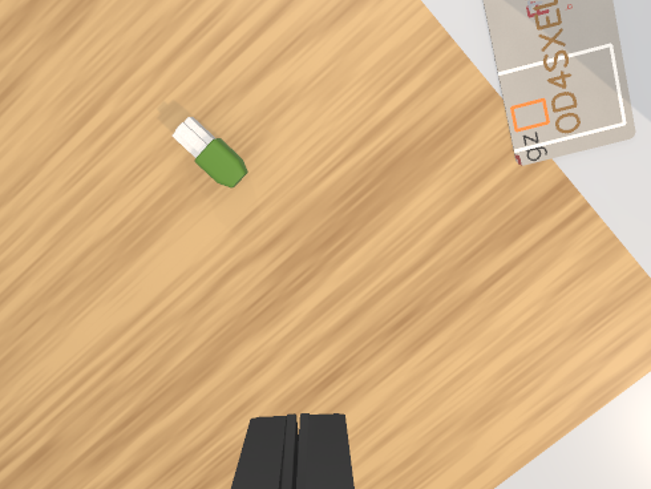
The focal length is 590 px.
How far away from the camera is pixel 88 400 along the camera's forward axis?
0.30 meters

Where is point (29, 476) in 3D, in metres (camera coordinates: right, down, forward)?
(-0.152, 0.119, 0.311)

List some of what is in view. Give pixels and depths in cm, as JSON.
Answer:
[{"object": "plug", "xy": [211, 153], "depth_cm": 25.9}, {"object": "card", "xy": [558, 53], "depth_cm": 25.6}]

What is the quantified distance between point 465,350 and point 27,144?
9.01 inches

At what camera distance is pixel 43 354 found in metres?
0.30

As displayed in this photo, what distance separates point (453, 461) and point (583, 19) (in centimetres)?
21.7

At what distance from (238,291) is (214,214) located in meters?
0.04

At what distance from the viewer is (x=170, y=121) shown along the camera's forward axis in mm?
271

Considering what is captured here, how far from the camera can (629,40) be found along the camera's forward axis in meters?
0.26

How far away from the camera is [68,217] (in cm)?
28.3

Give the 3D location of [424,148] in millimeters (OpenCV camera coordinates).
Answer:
(45, -44, 268)

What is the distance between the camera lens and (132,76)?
26.8cm

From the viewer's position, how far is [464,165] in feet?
0.88

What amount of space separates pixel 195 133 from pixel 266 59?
4.6cm

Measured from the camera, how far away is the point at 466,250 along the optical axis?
10.89 inches
